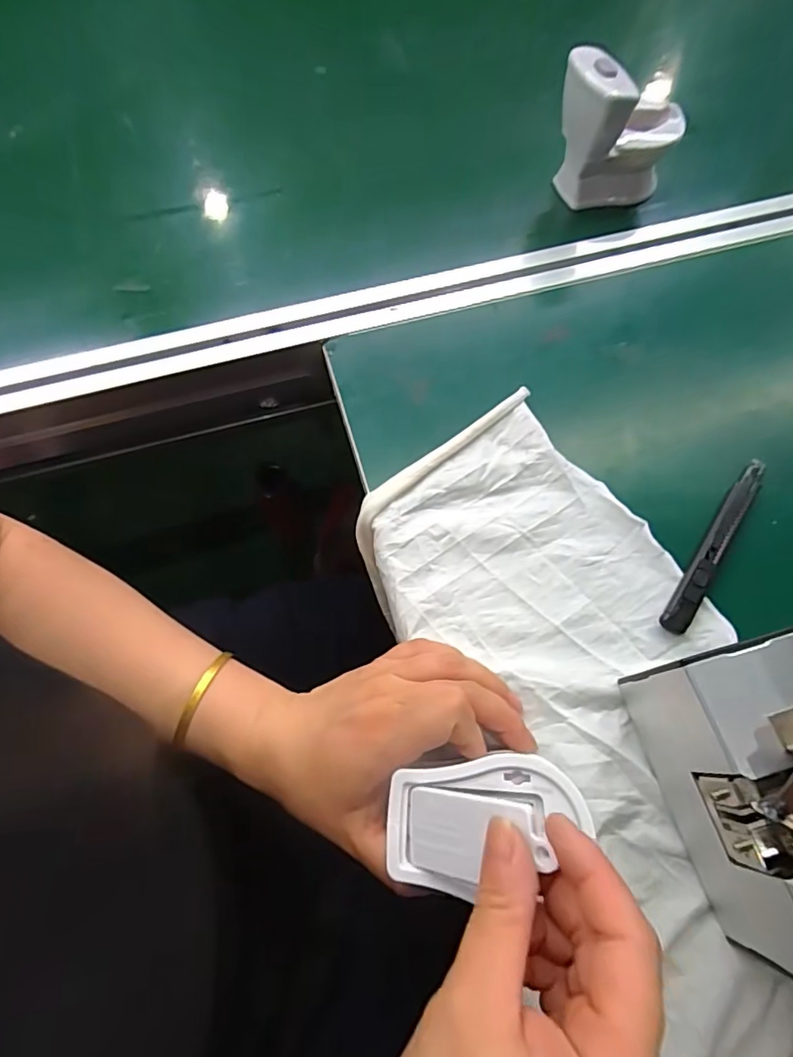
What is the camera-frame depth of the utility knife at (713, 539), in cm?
33.6
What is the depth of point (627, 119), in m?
0.41
